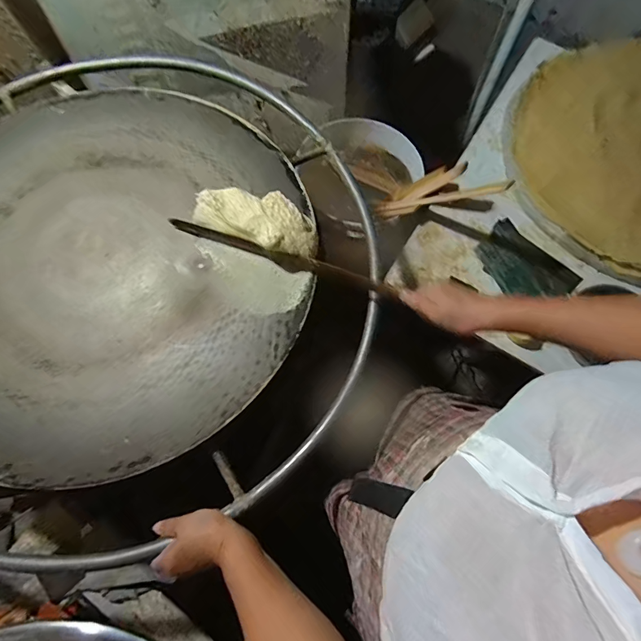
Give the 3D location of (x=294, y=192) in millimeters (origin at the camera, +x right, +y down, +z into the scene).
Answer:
(-41, -203, 626)

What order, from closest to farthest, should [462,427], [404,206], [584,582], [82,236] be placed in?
[584,582]
[462,427]
[82,236]
[404,206]

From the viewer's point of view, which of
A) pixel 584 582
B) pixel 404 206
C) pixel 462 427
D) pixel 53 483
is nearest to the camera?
pixel 584 582

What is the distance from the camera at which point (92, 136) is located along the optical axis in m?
0.663

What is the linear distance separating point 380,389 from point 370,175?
28.63 inches

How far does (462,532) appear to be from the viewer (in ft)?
0.735

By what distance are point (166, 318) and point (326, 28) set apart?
71.8 centimetres

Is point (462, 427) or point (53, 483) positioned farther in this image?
point (53, 483)

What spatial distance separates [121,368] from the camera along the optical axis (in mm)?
521

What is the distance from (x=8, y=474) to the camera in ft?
1.557

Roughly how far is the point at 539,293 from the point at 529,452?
59.8 centimetres

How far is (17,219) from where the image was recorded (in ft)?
1.913

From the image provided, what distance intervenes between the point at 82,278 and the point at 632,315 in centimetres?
66.8

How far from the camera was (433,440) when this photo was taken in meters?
0.447

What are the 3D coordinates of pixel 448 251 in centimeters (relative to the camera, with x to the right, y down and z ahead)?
(25.8, -14.0, 79.5)

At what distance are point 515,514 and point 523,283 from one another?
2.061 feet

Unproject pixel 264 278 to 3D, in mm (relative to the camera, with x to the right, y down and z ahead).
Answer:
(-82, -61, 573)

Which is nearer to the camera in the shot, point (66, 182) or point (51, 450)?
point (51, 450)

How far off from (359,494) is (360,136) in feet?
2.571

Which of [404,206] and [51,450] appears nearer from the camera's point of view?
[51,450]

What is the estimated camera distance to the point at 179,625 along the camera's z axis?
2.007 feet

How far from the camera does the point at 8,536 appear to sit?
1.060 m

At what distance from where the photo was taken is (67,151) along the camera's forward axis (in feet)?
2.141
